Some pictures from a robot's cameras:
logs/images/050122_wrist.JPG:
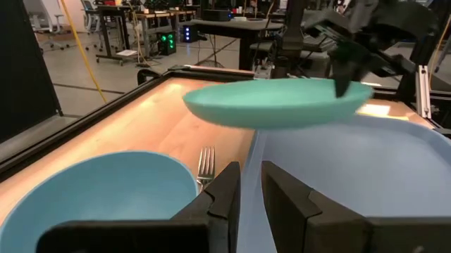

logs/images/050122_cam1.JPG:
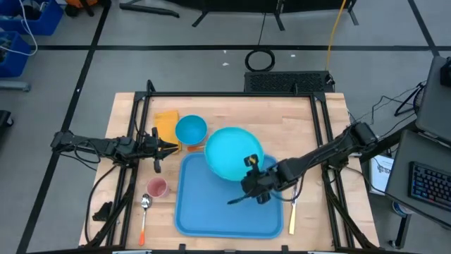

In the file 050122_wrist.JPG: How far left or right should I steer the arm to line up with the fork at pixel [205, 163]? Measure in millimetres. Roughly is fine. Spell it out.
Left forty-seven millimetres.
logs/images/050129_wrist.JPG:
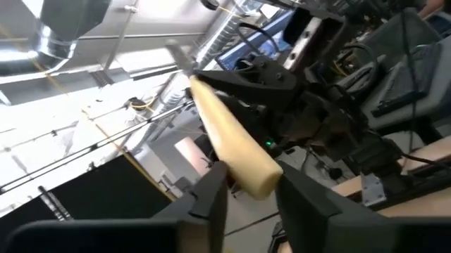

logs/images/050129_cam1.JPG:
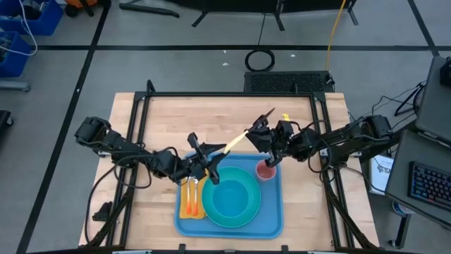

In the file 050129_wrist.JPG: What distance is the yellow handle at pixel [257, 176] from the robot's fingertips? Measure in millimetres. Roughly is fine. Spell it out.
Nineteen millimetres.
